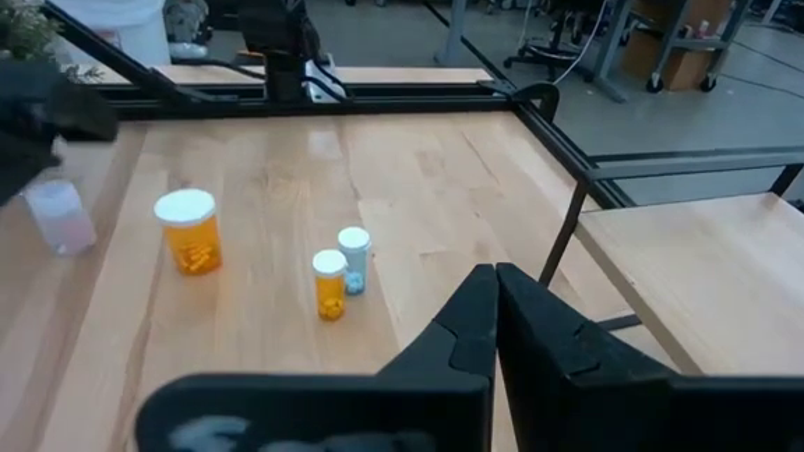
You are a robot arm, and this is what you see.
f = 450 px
<question>Would a 0.068 m slot accommodate the white cap at (184, 207) widthwise?</question>
<answer>yes</answer>
<question>Find the distance between the bottle at (355, 242) and the camera. I need it in metres. Leave out the unit.</question>
<answer>0.376</answer>
